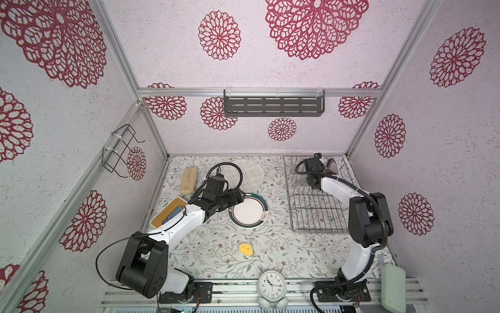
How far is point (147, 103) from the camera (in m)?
0.99
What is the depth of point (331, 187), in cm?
65.9
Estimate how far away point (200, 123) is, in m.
1.10
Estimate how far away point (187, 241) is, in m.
0.89
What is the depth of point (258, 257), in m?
0.85
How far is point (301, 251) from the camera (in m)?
0.86
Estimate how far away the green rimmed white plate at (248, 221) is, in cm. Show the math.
Opposite edges: (231, 221), (264, 221)
Real span ≈ 15.5 cm
Apparent span = 264 - 231 = 33 px
Focal length ≈ 190 px
Distance from the camera = focal length × real span / apparent span = 190 × 15.5 / 33 = 89.2 cm
